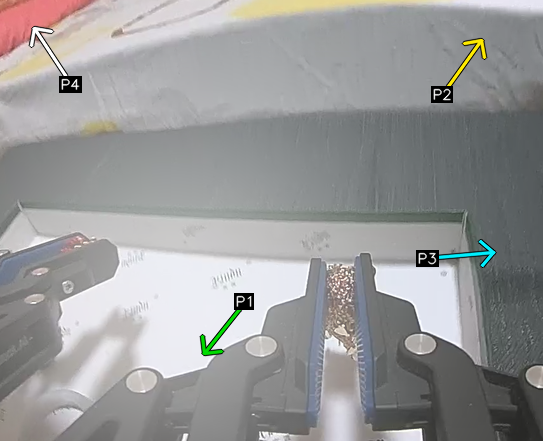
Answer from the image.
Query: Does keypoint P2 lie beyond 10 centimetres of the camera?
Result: Yep.
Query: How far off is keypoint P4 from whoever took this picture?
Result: 101.0 centimetres.
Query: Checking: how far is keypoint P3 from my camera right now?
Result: 19.4 centimetres.
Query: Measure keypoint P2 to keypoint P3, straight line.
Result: 21.4 centimetres.
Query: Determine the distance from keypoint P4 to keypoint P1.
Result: 131.7 centimetres.
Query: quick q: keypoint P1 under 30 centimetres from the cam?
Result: Yep.
